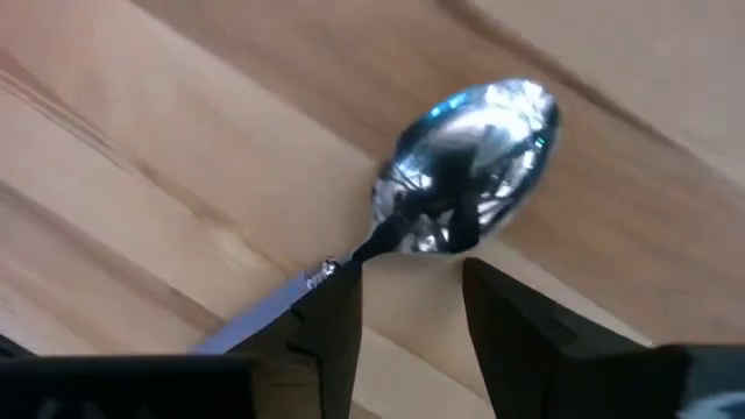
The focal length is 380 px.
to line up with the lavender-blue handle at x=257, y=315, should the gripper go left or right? Left.
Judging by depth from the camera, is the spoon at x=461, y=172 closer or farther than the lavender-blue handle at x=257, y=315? Closer.
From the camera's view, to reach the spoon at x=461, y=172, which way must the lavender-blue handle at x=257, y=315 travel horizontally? Right.
